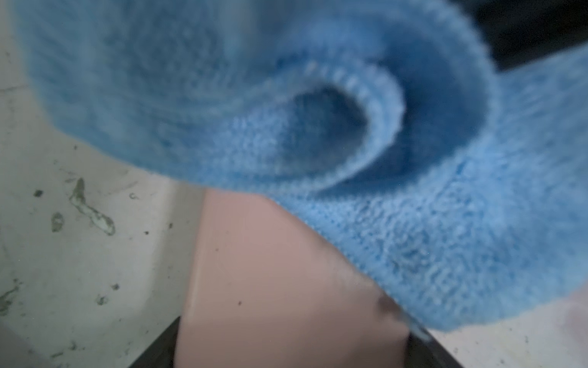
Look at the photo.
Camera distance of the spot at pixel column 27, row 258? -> 90 mm or so.
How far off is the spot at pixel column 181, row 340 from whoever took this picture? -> Around 72 mm.
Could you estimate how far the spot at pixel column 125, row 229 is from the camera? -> Somewhere near 95 mm.
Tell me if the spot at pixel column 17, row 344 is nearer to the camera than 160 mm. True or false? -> true
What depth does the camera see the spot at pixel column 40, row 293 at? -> Roughly 91 mm from the viewpoint.
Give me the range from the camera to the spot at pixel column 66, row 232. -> About 92 mm from the camera.
